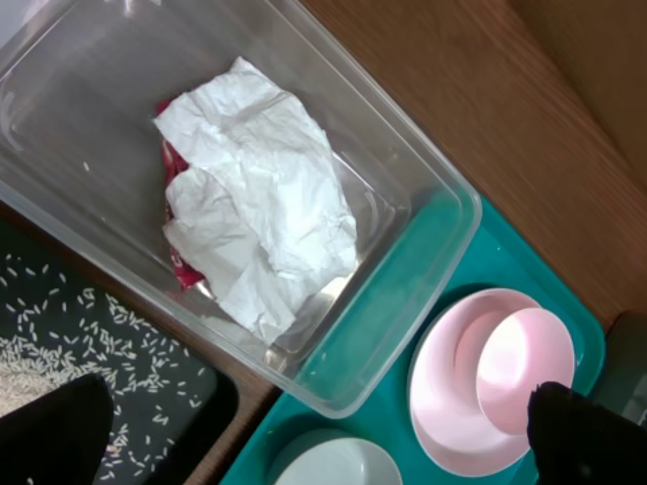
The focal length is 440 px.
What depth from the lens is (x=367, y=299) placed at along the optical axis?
0.38m

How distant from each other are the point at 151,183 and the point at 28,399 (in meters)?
0.17

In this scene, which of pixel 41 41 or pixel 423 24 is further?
pixel 423 24

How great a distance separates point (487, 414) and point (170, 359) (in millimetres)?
306

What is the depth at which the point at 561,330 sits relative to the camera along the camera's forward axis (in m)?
0.44

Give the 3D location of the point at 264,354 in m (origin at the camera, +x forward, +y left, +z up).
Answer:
(0.355, 0.048, -0.091)

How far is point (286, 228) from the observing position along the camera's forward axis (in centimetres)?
32.1

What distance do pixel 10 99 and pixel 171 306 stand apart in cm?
18.4

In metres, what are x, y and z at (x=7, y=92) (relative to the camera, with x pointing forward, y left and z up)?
(0.289, 0.211, 0.100)

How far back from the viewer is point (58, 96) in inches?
11.83

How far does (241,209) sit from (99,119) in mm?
124

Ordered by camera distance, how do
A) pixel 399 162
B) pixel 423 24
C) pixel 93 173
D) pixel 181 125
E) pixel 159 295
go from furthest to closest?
pixel 423 24
pixel 399 162
pixel 93 173
pixel 181 125
pixel 159 295

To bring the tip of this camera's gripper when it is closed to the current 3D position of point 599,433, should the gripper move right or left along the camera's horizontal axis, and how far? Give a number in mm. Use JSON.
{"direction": "right", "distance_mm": 47}

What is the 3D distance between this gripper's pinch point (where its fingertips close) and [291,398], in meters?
0.29

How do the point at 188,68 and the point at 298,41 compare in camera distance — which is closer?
the point at 298,41

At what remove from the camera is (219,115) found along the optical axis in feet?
0.97

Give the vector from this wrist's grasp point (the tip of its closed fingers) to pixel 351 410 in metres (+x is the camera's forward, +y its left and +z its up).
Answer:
(0.181, -0.018, -0.072)

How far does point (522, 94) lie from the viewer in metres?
0.45

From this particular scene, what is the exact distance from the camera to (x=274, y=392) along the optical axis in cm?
37.1

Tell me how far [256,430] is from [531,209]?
0.35 m

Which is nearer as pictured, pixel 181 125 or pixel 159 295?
pixel 159 295

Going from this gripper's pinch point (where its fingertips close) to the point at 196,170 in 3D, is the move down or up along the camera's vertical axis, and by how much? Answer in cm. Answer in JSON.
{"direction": "up", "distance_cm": 8.1}

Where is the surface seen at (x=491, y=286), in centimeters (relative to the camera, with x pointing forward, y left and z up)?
(44.4, -17.0, -4.5)

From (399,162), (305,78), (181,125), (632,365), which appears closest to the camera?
(181,125)

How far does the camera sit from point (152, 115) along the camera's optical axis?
0.32 meters

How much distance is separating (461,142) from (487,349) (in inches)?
8.26

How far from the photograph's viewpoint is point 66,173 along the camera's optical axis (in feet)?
1.00
